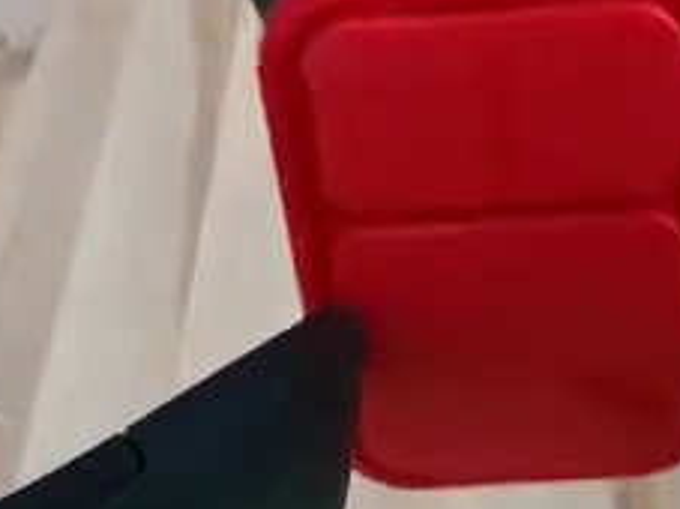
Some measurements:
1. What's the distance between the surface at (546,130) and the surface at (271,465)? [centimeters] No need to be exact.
4 centimeters
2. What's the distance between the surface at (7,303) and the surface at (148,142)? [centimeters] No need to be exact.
8 centimeters
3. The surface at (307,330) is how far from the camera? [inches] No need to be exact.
4 inches
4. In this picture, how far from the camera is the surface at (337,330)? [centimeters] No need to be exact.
10 centimeters
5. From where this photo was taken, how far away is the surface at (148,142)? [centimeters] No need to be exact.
39 centimeters
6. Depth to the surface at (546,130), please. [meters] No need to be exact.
0.10 meters
